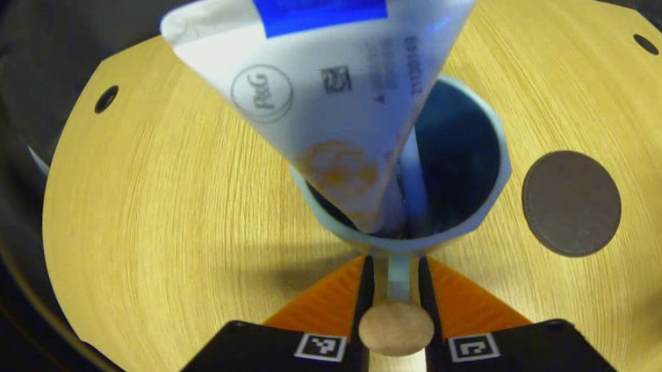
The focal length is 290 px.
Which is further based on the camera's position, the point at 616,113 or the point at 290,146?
the point at 616,113

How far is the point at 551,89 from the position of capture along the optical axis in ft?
0.754

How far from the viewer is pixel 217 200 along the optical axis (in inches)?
10.82

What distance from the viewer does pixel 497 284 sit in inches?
7.22

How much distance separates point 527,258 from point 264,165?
0.260 metres

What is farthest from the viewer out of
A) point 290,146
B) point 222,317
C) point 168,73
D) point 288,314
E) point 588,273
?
point 168,73

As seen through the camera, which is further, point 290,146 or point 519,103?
point 519,103

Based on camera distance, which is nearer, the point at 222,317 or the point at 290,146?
the point at 290,146

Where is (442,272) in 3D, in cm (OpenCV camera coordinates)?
(5.2, 5.0, 12.5)

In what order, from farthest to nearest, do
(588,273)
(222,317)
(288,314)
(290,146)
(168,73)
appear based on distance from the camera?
(168,73) → (222,317) → (588,273) → (288,314) → (290,146)

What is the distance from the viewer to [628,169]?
0.176 meters

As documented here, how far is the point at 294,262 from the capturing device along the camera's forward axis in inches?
9.21

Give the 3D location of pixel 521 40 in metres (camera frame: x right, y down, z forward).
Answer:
(0.245, -0.214, 0.259)

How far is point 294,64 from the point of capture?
0.054 meters

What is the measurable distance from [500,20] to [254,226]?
43.5cm

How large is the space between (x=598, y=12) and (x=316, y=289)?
25.62 inches

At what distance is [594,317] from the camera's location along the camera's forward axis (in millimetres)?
140

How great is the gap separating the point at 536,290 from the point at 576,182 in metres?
0.122

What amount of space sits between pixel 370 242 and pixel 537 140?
0.228m

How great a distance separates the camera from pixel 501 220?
20.3cm

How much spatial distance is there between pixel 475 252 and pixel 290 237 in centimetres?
15.6

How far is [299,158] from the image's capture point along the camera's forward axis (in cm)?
7.7

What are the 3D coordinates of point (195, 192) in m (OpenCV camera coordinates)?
(-0.150, 0.014, 0.284)
